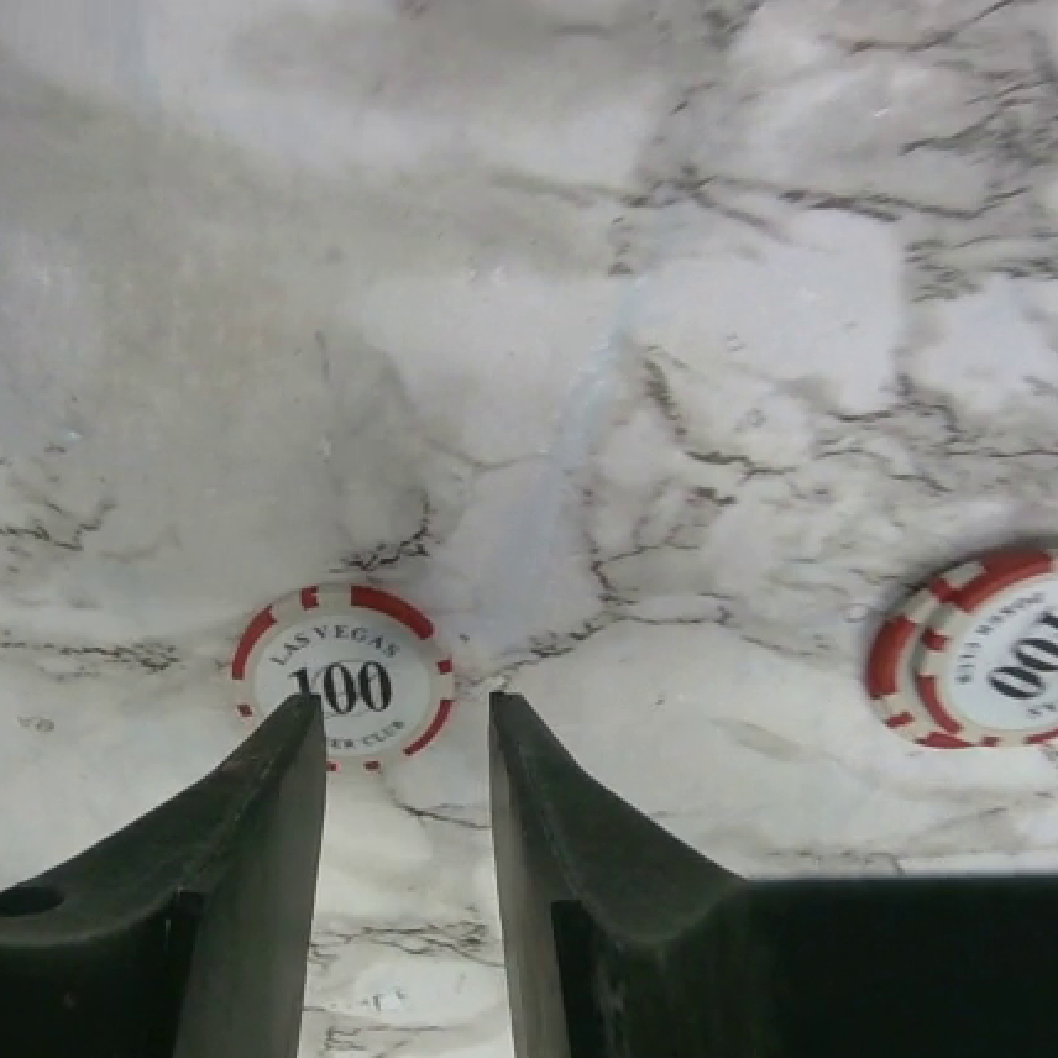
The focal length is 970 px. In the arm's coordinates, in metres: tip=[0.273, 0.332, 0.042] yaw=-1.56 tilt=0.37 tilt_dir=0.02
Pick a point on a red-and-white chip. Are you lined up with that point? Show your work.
Red-and-white chip: at (354, 646)
Where the gripper would land: (412, 626)
Gap right in the picture: about -0.011 m
Gap up in the picture: about -0.005 m
Picture right, in the arm's axes = (cos(yaw), sin(yaw)) = (cos(-1.56), sin(-1.56)) = (0.011, -1.000)
Picture up, in the arm's axes = (-sin(yaw), cos(yaw)) = (1.000, 0.011)
Move = gap right * picture right + gap up * picture up = -0.011 * (0.011, -1.000) + (-0.005) * (1.000, 0.011) = (-0.005, 0.011) m
Goal = tip + move = (0.273, 0.332) + (-0.005, 0.011) = (0.268, 0.343) m
Distance to move = sqrt((-0.005)^2 + 0.011^2) = 0.012 m
Lined up (within 0.02 m)? 0.012 < 0.02, so yes
